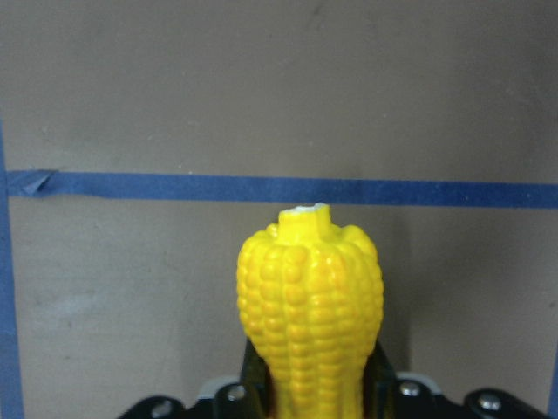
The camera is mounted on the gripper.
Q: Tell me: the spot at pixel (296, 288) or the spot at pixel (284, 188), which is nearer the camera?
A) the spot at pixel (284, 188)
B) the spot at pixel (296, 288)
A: B
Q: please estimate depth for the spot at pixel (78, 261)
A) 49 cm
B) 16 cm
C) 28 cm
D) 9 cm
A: B
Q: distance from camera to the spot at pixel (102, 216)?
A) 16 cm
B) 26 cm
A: A
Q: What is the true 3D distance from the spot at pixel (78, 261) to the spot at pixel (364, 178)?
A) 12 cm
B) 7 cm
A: A
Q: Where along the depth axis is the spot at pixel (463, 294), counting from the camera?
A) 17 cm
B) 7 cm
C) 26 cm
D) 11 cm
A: A
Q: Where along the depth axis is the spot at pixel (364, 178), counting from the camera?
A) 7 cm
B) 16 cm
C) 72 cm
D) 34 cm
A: B
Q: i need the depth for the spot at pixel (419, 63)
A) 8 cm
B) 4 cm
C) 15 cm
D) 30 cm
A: C
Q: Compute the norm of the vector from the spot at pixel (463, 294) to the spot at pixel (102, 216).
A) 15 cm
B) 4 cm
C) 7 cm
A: A
